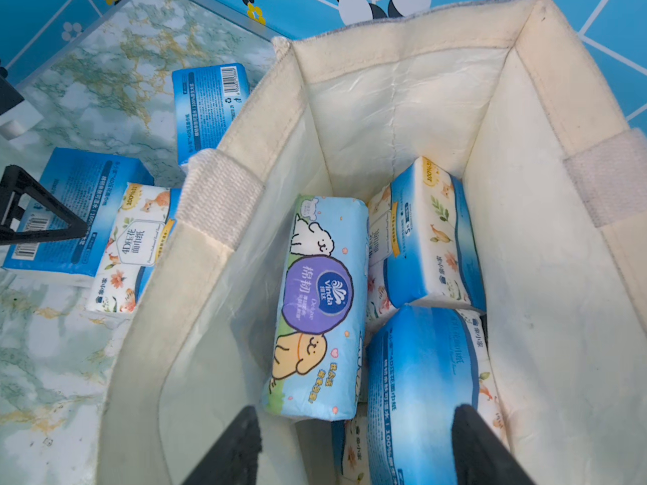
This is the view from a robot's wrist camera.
closer to camera (the point at (249, 418) vs the point at (151, 212)): The point at (249, 418).
depth of the blue pack @ (421, 408): 7.5 in.
the point at (49, 43) → the purple circle @ (319, 303) length: 26.2 in.
the point at (49, 43) vs the point at (522, 88) nearer: The point at (522, 88).
the purple circle @ (319, 303) depth estimate: 7.3 in.
